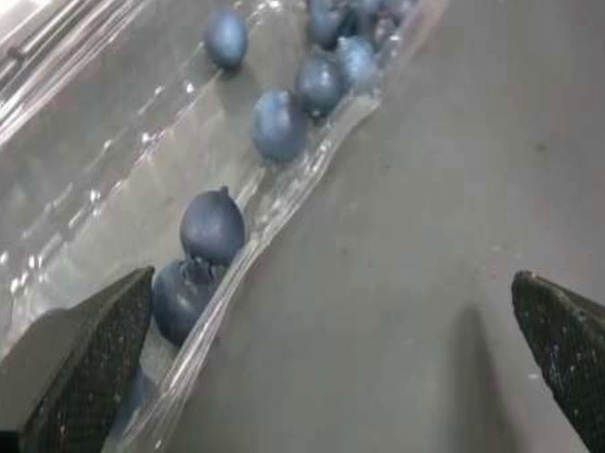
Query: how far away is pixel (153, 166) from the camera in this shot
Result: 0.172 m
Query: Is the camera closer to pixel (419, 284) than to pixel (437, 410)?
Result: no
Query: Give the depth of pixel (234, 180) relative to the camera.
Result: 0.167 m
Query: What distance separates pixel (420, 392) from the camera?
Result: 0.124 m
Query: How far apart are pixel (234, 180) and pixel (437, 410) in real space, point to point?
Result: 0.095 m
